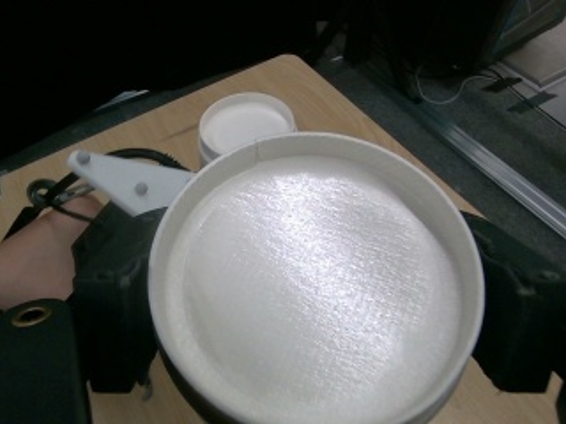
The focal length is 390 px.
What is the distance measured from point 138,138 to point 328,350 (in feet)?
1.884

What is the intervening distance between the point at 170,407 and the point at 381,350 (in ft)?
1.197

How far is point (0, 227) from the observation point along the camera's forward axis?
19.38 inches

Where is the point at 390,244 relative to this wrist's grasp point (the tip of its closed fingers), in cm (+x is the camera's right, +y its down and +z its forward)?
(1.8, 0.1, -2.8)

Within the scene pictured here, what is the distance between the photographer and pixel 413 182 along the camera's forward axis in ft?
0.287

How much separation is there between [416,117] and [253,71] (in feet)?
3.587

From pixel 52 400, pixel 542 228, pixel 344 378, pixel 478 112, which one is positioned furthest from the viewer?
pixel 478 112

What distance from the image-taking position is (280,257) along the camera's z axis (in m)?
0.082

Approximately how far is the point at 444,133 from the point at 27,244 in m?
1.524

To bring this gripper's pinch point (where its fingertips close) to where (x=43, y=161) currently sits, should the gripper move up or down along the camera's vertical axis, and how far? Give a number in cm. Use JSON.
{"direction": "up", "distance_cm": 8.1}

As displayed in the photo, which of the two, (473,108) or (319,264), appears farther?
(473,108)

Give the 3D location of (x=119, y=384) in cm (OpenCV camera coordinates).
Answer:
(-3.0, 3.2, 7.0)

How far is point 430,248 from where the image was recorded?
8.4 cm

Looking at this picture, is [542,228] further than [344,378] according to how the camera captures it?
Yes

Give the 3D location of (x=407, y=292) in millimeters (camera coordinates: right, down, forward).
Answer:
(25, 16, 79)

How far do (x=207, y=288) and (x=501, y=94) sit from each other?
187.7 centimetres

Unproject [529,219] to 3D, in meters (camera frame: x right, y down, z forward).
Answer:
(0.813, 0.026, 1.284)

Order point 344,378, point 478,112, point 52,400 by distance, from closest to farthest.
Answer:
point 52,400, point 344,378, point 478,112

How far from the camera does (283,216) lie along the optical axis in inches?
3.43

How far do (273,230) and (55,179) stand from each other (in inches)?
21.95

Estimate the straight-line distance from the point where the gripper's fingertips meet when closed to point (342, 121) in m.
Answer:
0.505

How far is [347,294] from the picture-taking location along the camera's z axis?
0.079 m

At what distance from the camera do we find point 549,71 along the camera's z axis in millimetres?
1709

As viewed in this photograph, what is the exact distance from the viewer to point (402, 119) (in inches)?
61.67

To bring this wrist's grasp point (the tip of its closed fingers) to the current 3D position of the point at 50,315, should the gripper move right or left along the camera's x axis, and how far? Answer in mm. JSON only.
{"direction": "left", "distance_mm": 44}

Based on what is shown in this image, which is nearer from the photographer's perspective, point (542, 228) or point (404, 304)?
point (404, 304)

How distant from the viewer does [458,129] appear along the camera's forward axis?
1515 millimetres
